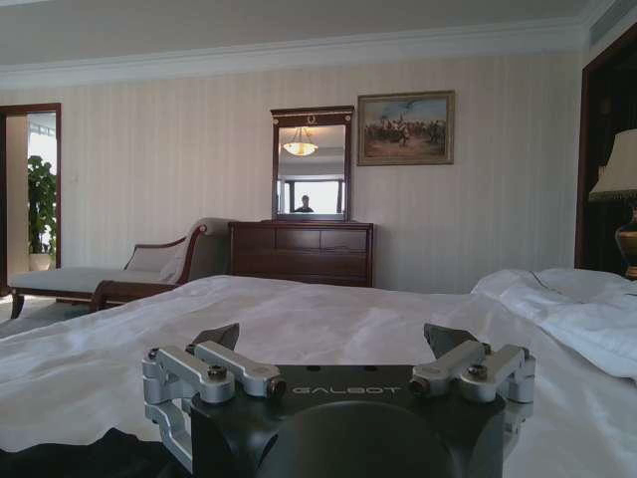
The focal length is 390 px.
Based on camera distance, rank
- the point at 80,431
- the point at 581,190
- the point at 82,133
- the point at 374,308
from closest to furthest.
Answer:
the point at 80,431 → the point at 374,308 → the point at 581,190 → the point at 82,133

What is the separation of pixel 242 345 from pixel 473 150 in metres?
2.999

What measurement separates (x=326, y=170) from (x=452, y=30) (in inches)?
59.61

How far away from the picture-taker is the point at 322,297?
1125 millimetres

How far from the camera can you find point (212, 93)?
11.915 feet

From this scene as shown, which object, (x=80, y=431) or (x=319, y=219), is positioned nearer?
(x=80, y=431)

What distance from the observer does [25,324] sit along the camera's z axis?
10.257 ft

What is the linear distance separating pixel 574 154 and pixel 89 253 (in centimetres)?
449.6

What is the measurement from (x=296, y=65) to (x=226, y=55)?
0.682 m

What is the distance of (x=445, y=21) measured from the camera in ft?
9.955

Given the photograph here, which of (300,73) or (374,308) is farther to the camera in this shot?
(300,73)

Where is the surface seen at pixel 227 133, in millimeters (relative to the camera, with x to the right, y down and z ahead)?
(-803, -997, 3612)

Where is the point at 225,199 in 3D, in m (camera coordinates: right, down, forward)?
(-0.825, -0.388, 3.632)

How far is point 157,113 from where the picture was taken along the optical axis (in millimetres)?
3753

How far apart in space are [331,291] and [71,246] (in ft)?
12.356

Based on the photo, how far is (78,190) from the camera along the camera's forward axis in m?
3.960

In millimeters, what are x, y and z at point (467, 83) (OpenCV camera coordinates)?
(1248, -1290, 3158)

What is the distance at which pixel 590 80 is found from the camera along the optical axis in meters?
2.830

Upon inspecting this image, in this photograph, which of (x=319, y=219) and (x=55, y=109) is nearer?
(x=319, y=219)

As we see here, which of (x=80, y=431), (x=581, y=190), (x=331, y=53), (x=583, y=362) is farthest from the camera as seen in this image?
(x=331, y=53)

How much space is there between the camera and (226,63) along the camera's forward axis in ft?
11.786

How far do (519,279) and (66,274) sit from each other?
358.6 centimetres

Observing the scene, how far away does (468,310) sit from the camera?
3.160ft
